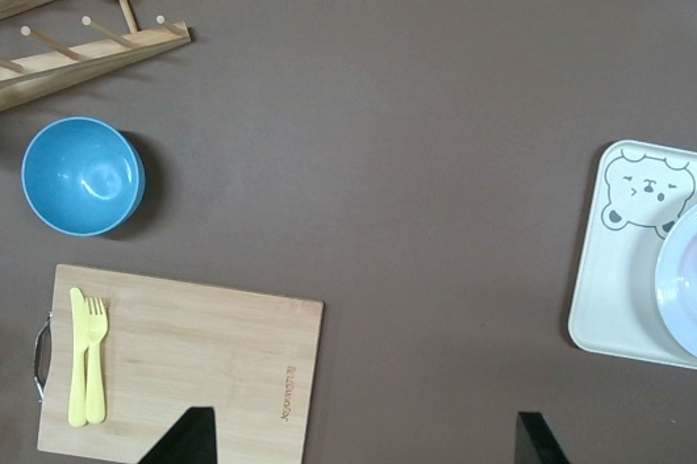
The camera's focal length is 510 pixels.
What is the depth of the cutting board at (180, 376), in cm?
63.5
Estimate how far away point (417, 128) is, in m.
0.626
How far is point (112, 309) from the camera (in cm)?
62.4
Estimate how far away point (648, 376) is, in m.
0.644
